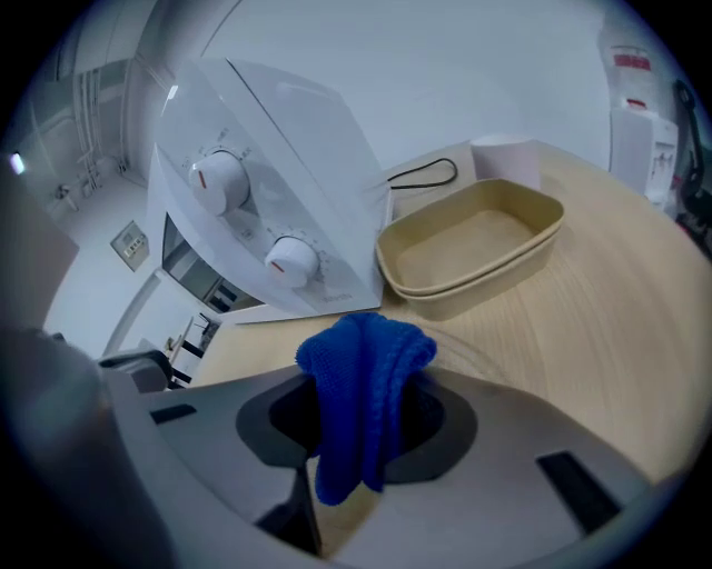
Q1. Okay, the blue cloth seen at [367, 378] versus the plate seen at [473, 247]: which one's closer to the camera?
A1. The blue cloth is closer.

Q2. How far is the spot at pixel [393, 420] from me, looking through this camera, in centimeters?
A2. Around 6.7 centimeters.

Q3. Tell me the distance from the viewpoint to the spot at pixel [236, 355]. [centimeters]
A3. Roughly 27.8 centimeters.

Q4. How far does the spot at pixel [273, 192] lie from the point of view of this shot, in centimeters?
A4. Looks like 8.9 centimeters.

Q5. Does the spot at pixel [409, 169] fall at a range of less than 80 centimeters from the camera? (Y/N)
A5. Y

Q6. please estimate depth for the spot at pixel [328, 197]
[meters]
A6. That's 0.117 meters.

